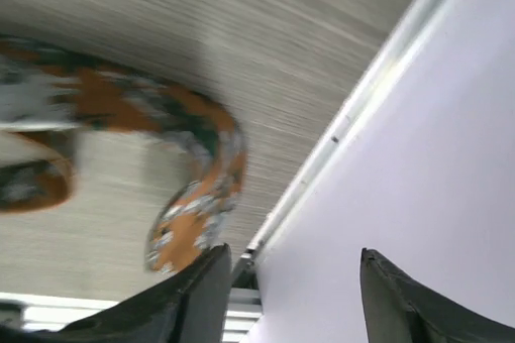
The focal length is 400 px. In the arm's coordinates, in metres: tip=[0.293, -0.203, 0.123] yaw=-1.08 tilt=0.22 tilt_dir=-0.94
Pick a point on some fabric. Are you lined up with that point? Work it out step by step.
Fabric: pixel (41, 92)
Where the gripper would land: (253, 95)
Offset right in the picture ≈ -0.083 m
Offset up in the picture ≈ 0.041 m
Picture right, in the arm's axes = (cos(yaw), sin(yaw)) = (cos(-1.08), sin(-1.08)) = (0.471, -0.882)
Picture up, in the arm's axes = (-sin(yaw), cos(yaw)) = (0.882, 0.471)
Move = offset right × picture right + offset up × picture up = -0.083 × (0.471, -0.882) + 0.041 × (0.882, 0.471) = (-0.003, 0.093) m
Target = tip + move = (0.293, -0.203) + (-0.003, 0.093) = (0.290, -0.110) m
Length of the move = √((-0.003)² + 0.093²) = 0.093 m
Lined up (within 0.02 m)? 0.093 ≥ 0.02, so no
